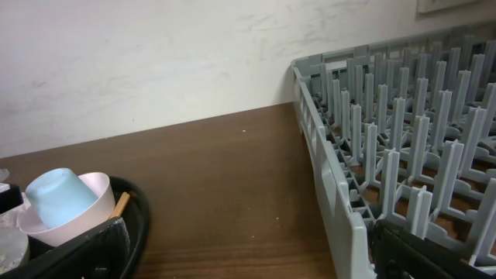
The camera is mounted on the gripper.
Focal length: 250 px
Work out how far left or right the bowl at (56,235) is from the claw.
left by 24.2 centimeters
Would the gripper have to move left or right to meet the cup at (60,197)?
left
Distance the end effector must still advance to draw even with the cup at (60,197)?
about 19.2 centimeters
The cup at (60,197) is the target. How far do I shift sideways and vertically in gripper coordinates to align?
left by 24.4 centimeters and down by 13.5 centimeters
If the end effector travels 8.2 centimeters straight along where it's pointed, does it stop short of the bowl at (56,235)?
yep
